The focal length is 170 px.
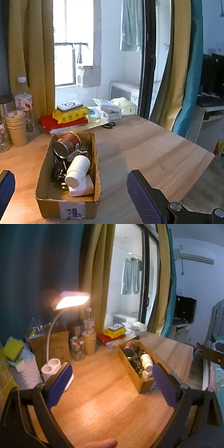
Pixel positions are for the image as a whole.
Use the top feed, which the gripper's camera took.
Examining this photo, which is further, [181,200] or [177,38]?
[177,38]

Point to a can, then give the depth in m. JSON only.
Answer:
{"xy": [66, 143], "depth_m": 0.436}

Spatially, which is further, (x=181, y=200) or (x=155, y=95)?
(x=155, y=95)

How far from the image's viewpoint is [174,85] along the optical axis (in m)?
1.202

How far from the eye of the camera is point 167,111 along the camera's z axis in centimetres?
128.4

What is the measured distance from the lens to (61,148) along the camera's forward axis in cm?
43.6

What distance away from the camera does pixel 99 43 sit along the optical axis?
8.046 ft

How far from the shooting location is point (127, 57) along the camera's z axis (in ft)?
9.146

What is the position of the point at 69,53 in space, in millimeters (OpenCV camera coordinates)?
(-602, -879, 2398)

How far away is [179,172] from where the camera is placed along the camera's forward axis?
468 millimetres

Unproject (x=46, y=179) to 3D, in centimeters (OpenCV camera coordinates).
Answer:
(-14.8, 15.8, 35.3)

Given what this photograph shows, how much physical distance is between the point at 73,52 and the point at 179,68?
1764mm

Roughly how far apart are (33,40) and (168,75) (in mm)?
984

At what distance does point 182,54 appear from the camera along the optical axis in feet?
3.587

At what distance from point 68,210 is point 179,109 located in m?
1.106

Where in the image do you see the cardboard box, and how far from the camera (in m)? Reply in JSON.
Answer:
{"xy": [68, 207], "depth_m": 0.274}

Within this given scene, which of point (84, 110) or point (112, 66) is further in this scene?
point (112, 66)

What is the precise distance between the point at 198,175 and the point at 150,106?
3.175ft

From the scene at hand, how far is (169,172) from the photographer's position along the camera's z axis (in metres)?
0.464
